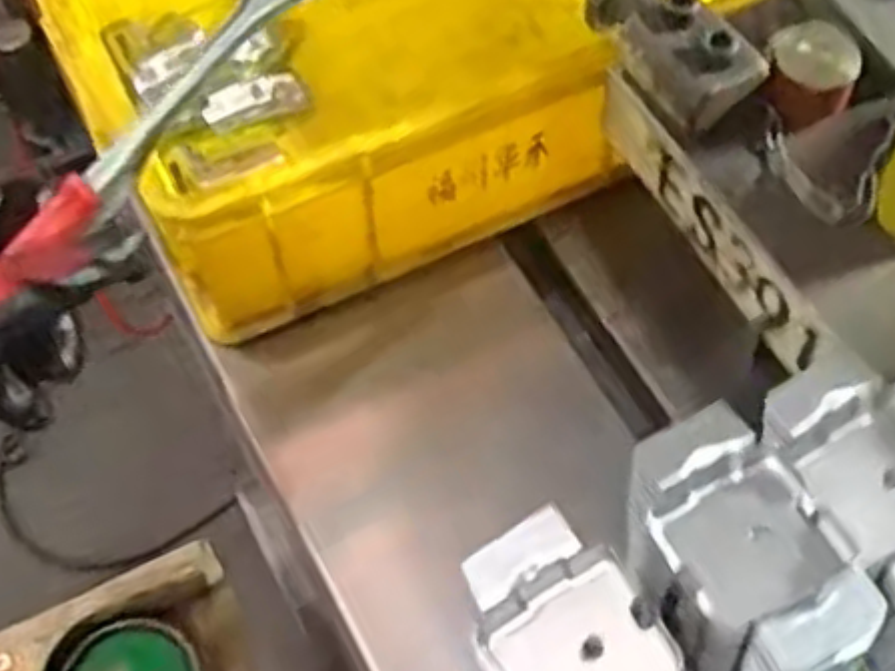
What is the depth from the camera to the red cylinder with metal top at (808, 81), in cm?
56.1
